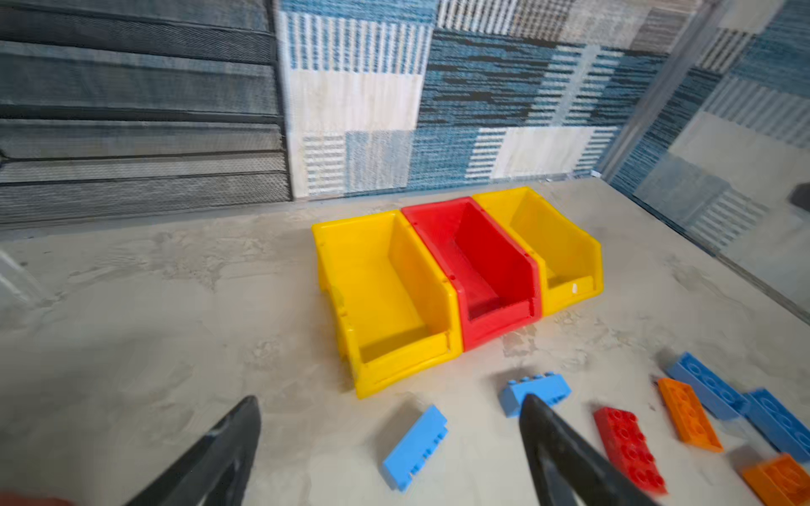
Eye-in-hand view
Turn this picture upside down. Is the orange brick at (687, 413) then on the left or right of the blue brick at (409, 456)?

Left.

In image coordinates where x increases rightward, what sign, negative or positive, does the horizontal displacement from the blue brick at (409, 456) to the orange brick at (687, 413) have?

Positive.

